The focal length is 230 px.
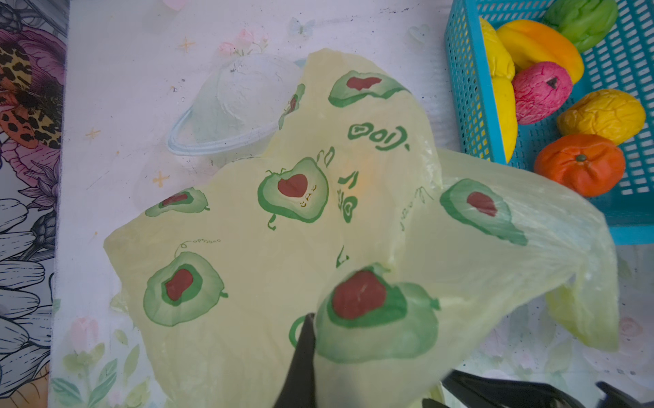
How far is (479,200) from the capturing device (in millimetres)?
116

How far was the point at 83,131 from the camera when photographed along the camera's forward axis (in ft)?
1.19

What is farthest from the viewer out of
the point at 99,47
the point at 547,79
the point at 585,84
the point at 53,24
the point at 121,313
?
the point at 53,24

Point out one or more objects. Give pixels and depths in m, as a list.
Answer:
- teal perforated basket (463, 88): 0.318 m

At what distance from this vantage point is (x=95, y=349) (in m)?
0.30

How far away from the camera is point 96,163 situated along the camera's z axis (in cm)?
35.2

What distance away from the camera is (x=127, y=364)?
0.30 meters

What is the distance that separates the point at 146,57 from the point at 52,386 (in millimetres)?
460

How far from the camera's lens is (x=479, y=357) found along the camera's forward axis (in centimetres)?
29.1

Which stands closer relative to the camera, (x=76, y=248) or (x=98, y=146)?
(x=76, y=248)

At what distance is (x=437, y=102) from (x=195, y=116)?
14.90 inches

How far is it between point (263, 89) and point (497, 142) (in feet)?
1.05

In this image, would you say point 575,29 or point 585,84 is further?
point 585,84

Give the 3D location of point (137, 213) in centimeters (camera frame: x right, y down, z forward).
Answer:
(-26.6, 2.3, 33.7)

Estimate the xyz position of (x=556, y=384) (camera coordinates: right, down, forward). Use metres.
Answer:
(0.295, 0.218, 0.285)

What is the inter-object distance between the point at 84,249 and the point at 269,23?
433 millimetres

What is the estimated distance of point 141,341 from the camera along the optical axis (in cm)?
30.5

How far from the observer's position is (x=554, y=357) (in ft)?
0.95
